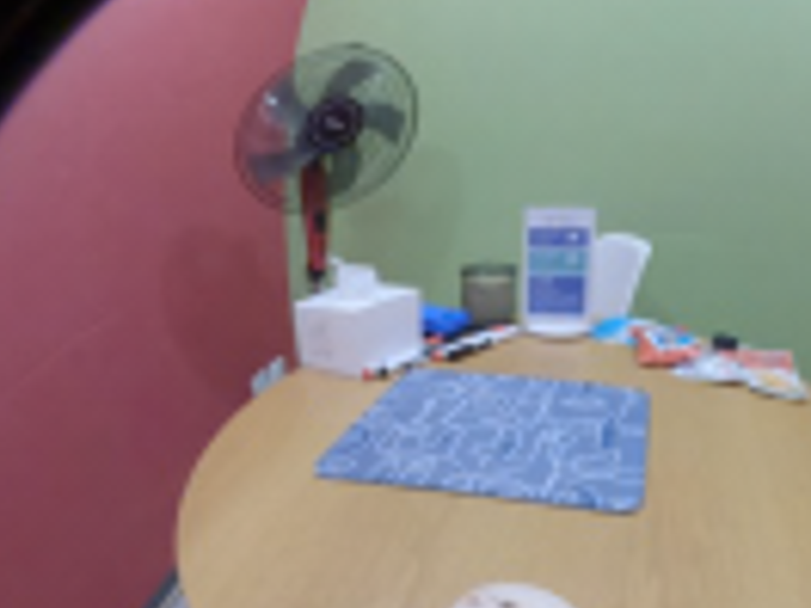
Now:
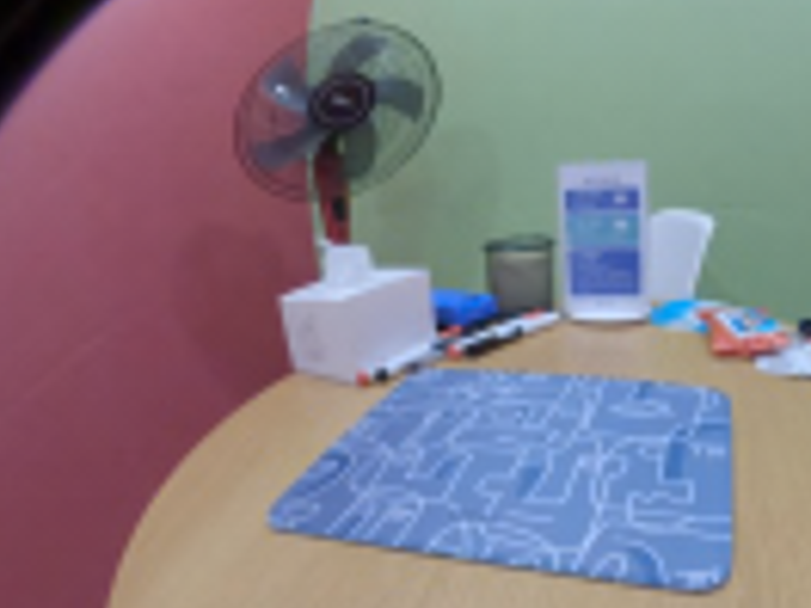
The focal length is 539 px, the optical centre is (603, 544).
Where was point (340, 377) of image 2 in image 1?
[346, 372]
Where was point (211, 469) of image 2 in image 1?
[250, 439]
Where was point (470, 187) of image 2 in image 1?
[435, 204]
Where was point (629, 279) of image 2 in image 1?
[575, 301]
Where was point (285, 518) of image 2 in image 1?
[331, 469]
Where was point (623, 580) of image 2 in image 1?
[574, 505]
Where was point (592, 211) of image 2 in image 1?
[550, 247]
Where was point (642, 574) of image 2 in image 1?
[585, 502]
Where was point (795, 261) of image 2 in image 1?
[724, 280]
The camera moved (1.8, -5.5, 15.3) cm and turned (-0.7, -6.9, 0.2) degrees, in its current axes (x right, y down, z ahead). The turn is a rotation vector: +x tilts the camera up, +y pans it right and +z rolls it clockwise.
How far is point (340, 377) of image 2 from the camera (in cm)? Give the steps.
In image 1: (346, 372)
Lens distortion: too large to triangulate
Estimated depth ≈ 48.9 cm
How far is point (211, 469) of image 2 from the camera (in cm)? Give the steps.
In image 1: (250, 439)
Lens distortion: too large to triangulate
Estimated depth ≈ 37.2 cm
